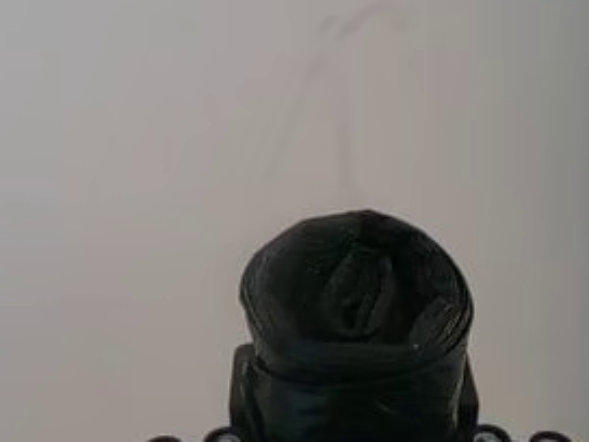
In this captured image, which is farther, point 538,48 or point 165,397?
point 538,48

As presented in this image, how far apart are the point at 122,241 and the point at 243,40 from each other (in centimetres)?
14.3

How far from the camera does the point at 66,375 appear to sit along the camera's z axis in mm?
431

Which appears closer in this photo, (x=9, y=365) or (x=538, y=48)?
(x=9, y=365)

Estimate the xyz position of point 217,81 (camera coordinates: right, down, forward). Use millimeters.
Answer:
(-43, -79, 500)

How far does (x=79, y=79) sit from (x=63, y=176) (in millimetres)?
49

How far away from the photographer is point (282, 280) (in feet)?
0.493

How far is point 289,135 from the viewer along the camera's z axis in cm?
54.3

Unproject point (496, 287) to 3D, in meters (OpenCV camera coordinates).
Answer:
(0.173, 0.057, 0.722)

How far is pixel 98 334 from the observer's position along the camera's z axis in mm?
445

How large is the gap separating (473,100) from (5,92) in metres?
0.396

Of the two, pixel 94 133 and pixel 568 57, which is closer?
pixel 94 133

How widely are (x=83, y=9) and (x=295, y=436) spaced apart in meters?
0.339

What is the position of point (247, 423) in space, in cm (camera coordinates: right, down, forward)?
(-0.8, 3.7, 15.4)

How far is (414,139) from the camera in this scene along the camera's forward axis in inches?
25.03

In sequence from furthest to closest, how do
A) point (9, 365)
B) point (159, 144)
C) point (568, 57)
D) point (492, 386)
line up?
1. point (568, 57)
2. point (492, 386)
3. point (159, 144)
4. point (9, 365)

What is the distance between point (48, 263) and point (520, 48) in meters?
0.476

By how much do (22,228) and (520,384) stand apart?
497 millimetres

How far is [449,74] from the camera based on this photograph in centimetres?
66.7

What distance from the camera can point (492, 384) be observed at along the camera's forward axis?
2.362 ft

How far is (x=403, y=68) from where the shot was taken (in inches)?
24.56

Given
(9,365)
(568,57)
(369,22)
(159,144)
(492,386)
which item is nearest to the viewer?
(9,365)

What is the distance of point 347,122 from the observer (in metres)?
0.582
